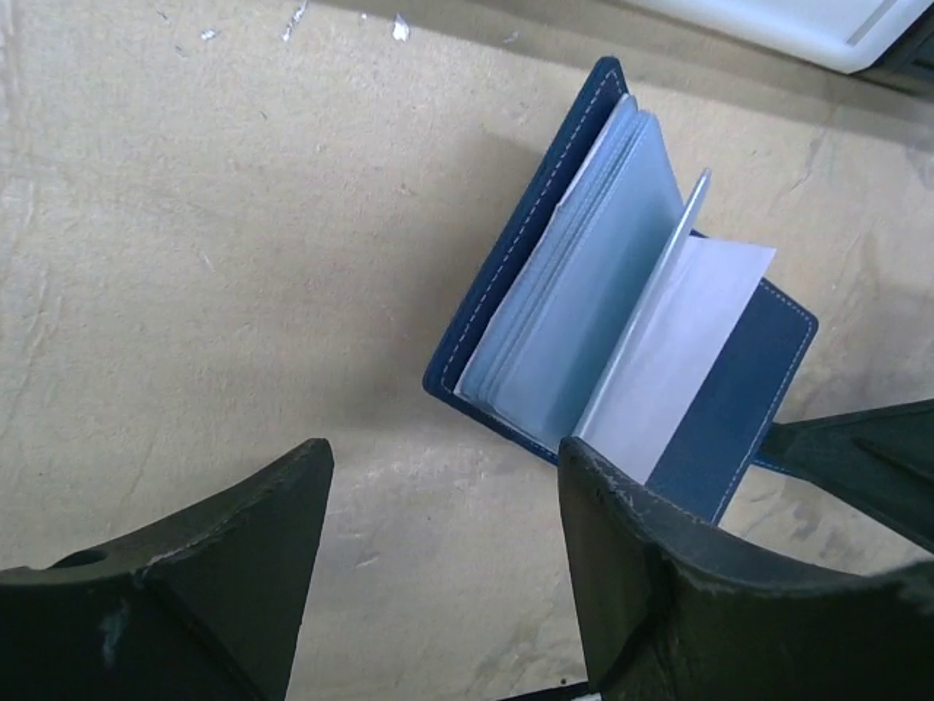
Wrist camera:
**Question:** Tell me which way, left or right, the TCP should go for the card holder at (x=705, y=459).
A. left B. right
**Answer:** B.

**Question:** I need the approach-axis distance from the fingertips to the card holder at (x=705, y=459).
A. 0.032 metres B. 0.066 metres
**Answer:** A.

